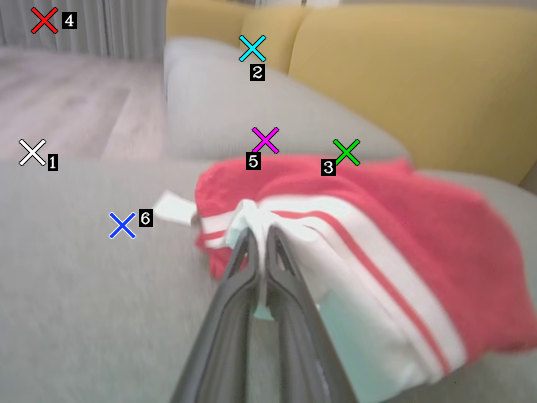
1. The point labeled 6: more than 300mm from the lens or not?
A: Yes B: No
B
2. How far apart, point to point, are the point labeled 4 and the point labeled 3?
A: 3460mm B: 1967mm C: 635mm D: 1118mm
A
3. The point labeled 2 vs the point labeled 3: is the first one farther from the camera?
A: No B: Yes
B
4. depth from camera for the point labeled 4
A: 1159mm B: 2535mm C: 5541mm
B
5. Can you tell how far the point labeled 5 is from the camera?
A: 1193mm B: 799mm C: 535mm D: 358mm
C
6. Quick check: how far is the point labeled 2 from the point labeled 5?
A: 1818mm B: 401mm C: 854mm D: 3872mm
A
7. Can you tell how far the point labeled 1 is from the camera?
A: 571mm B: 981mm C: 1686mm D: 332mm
B
